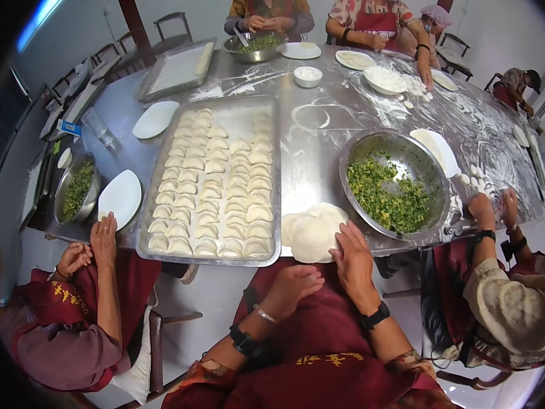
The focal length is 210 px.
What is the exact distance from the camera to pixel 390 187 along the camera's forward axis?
0.472m

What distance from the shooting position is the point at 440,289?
0.422 m

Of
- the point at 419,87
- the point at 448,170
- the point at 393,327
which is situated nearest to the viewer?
the point at 393,327

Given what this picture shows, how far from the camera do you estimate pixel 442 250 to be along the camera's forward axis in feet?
1.549

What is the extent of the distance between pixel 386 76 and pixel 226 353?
3.105 ft

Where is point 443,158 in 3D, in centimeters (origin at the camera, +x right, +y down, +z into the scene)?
(54.1, -14.5, 48.7)

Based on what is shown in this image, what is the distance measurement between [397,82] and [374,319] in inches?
30.61

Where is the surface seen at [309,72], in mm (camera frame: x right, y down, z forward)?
(123, -468, 629)

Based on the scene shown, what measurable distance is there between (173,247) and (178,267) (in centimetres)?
63.3

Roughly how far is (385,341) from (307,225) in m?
0.285

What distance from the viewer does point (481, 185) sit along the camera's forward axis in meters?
0.453

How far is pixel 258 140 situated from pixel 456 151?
0.699 meters

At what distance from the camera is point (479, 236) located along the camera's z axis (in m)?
0.298

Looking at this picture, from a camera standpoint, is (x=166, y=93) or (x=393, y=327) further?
(x=166, y=93)

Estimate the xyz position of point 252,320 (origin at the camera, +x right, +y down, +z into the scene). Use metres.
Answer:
(-0.037, 0.196, 0.314)

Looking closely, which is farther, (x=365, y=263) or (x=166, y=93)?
(x=166, y=93)

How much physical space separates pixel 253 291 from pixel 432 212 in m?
0.482

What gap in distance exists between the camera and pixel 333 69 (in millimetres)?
702

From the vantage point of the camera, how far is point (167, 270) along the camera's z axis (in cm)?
98.0

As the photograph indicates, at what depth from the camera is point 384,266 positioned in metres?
0.922

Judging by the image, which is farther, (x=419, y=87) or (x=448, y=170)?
(x=419, y=87)

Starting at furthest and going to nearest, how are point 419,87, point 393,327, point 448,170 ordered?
1. point 419,87
2. point 448,170
3. point 393,327

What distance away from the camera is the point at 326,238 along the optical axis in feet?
1.369
